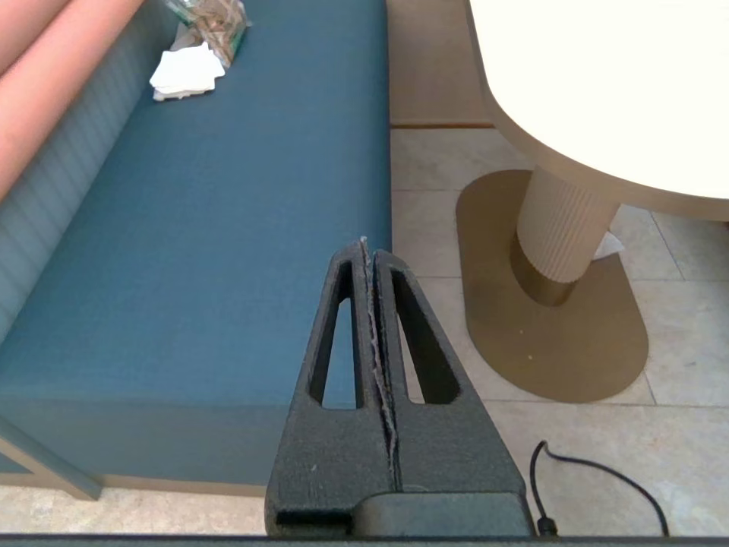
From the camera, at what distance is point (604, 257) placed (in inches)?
54.00

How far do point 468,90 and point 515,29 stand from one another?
119.0 centimetres

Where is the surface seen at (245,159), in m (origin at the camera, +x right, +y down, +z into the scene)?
(-0.208, -0.198, 0.859)

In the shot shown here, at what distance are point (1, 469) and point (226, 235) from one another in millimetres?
613

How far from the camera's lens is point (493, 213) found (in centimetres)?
147.4

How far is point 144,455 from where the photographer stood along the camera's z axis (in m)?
0.749

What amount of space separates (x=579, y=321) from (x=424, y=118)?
0.876 meters

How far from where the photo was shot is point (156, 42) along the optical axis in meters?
1.079

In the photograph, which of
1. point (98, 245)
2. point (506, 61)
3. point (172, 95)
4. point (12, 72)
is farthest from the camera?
point (172, 95)

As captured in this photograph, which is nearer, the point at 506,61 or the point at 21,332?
the point at 506,61

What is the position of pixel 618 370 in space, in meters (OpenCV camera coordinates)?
(0.570, 0.219, 1.171)

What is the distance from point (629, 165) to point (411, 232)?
1.050 meters

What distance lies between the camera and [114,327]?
63.9 centimetres

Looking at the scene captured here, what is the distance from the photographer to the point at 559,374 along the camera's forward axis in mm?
1162

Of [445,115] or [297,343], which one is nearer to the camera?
[297,343]

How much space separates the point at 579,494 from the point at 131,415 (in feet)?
2.835

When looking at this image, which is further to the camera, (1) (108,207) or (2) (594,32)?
(1) (108,207)

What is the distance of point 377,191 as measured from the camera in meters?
0.804

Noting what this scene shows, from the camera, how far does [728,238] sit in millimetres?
1429

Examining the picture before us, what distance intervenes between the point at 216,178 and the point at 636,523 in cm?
100.5

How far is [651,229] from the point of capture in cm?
145.4

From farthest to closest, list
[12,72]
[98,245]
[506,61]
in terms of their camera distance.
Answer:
[98,245], [12,72], [506,61]

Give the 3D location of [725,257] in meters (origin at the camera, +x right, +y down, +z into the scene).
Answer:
(0.941, -0.042, 1.387)
